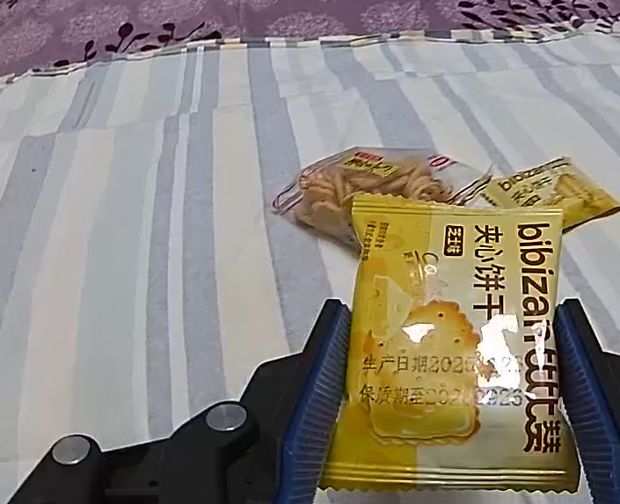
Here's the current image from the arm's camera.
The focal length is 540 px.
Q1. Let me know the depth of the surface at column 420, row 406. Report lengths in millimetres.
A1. 110 millimetres

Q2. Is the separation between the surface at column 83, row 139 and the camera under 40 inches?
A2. Yep

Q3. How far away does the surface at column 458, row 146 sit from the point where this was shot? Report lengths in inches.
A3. 13.8 inches

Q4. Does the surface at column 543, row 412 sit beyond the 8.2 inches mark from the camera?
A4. Nope

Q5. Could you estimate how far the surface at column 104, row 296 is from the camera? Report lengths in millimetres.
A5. 282 millimetres

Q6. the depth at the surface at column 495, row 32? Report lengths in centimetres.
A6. 61.3 centimetres

